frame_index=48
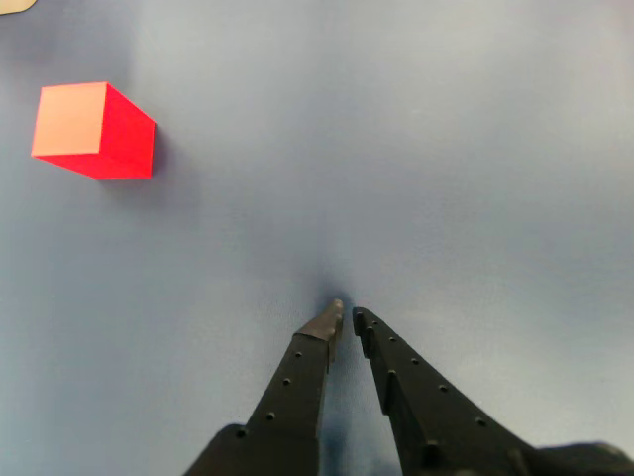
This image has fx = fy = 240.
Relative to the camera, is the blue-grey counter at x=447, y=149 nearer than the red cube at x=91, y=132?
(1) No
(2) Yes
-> (1) No
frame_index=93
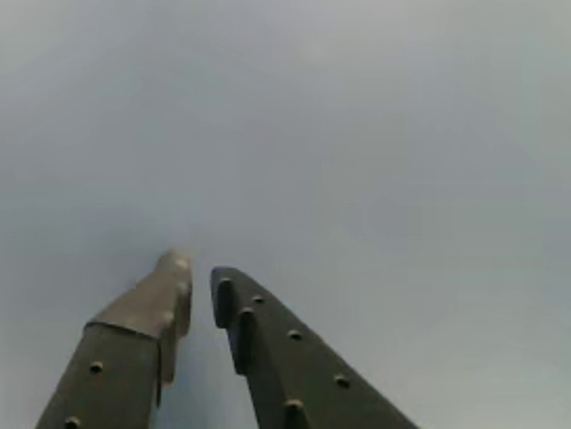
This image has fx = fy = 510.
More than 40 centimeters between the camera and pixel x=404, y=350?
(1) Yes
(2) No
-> (2) No
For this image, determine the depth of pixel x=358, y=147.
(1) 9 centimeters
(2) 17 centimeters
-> (2) 17 centimeters
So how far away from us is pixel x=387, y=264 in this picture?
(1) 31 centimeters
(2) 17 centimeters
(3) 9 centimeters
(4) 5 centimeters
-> (2) 17 centimeters
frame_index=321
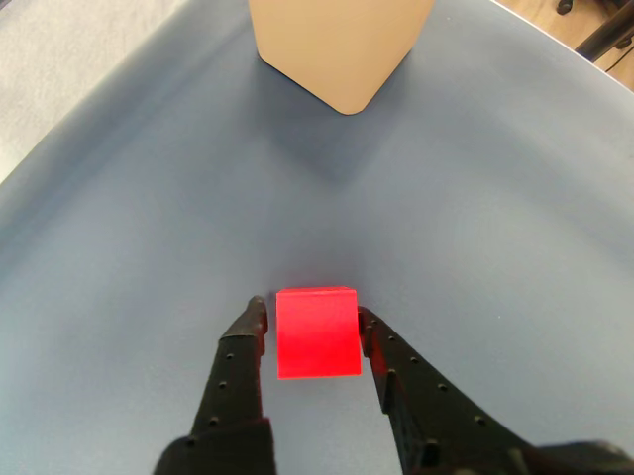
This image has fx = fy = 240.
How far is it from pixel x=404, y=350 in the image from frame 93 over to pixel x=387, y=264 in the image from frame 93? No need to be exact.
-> 2 centimeters
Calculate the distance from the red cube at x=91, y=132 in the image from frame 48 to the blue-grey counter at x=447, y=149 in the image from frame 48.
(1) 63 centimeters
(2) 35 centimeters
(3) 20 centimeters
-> (3) 20 centimeters
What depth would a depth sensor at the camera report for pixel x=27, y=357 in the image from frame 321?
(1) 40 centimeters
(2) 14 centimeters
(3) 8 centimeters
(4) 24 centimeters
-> (2) 14 centimeters
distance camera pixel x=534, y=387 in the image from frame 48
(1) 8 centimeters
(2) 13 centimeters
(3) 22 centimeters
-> (2) 13 centimeters
